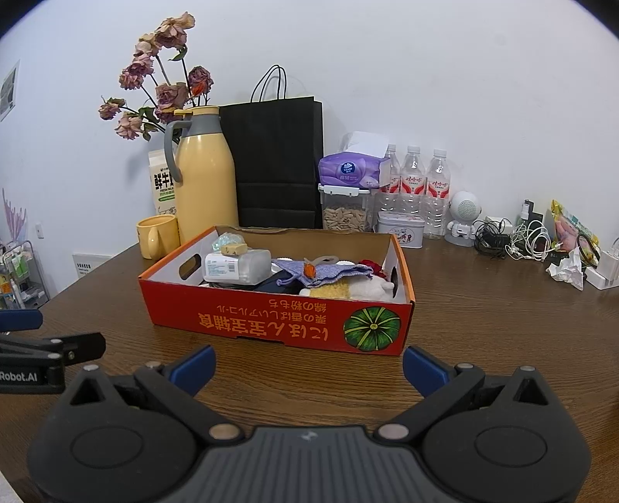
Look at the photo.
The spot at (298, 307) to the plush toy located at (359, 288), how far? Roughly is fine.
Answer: 0.10 metres
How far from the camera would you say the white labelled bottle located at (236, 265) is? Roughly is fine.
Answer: 0.36 metres
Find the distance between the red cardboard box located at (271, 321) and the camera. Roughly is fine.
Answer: 0.30 metres
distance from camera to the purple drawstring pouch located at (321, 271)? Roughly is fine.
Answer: 0.34 metres
